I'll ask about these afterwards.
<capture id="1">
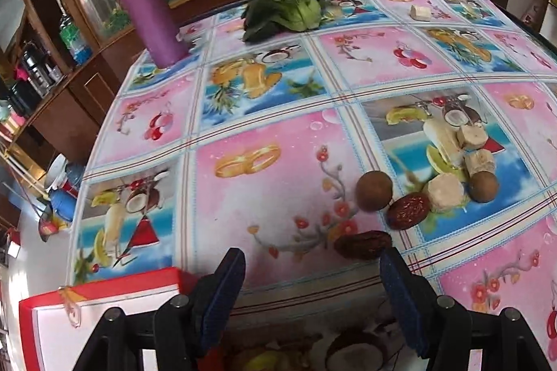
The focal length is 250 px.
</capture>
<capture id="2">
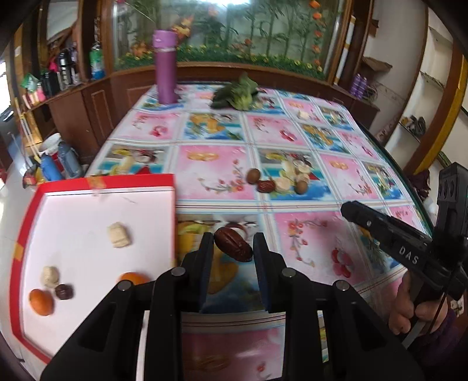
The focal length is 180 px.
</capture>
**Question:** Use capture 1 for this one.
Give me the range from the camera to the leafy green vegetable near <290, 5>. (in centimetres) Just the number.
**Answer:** 24.6

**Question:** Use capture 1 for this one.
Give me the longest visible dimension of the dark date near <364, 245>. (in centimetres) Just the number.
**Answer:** 3.2

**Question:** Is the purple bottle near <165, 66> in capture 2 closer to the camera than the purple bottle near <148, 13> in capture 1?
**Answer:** Nope.

